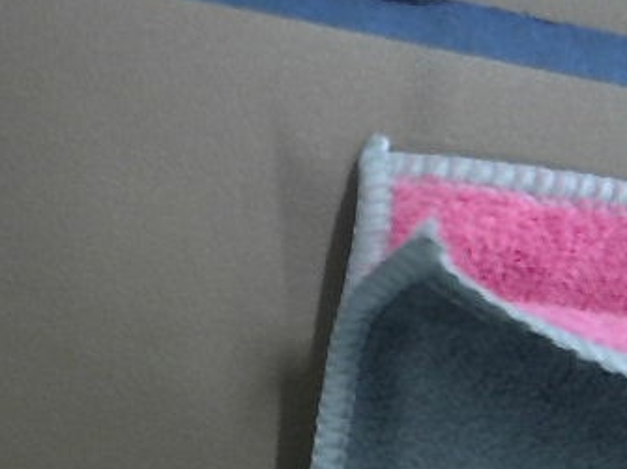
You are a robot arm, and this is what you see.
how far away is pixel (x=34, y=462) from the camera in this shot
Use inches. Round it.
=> 6 inches.
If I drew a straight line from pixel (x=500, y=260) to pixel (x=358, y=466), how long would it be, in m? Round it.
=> 0.05 metres.
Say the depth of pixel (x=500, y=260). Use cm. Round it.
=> 17 centimetres.
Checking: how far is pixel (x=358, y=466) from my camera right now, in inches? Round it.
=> 6 inches.
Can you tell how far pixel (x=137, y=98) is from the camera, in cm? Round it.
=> 16 centimetres.
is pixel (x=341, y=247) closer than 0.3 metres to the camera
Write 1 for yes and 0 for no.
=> 1
